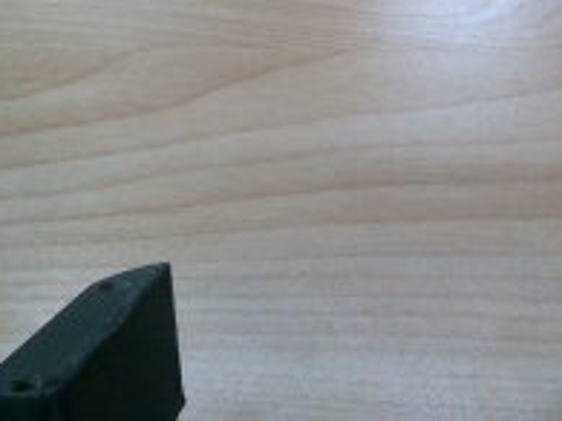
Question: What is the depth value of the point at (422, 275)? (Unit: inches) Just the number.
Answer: 5.0

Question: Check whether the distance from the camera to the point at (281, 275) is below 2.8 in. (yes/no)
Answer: No.

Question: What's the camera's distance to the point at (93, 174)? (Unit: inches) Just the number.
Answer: 6.1

